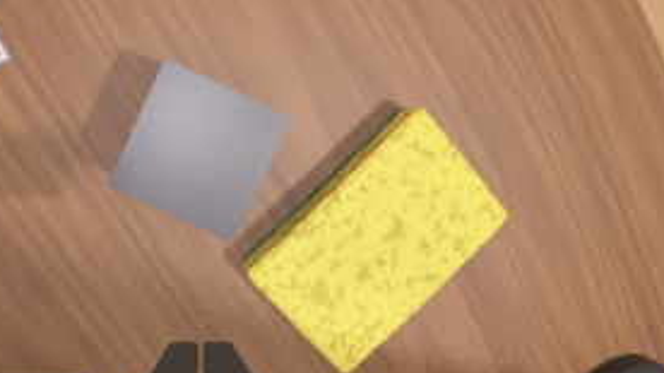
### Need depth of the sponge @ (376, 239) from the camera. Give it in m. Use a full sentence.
From the viewpoint of this photo, the sponge @ (376, 239) is 0.264 m away.

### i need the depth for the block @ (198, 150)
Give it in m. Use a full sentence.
The block @ (198, 150) has a depth from the camera of 0.220 m.

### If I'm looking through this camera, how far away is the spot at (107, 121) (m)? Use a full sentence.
The scene depth at the spot at (107, 121) is 0.257 m.

